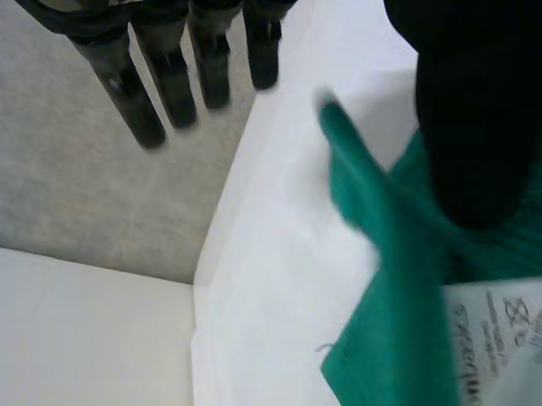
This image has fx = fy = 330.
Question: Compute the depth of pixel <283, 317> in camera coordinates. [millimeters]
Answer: It's roughly 236 millimeters from the lens.

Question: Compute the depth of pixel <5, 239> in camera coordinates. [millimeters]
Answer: It's roughly 530 millimeters from the lens.

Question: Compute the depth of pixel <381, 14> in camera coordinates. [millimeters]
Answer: It's roughly 222 millimeters from the lens.

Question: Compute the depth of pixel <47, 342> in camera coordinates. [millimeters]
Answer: It's roughly 390 millimeters from the lens.

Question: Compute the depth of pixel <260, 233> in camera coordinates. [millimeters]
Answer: It's roughly 330 millimeters from the lens.

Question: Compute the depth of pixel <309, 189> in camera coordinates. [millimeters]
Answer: It's roughly 253 millimeters from the lens.

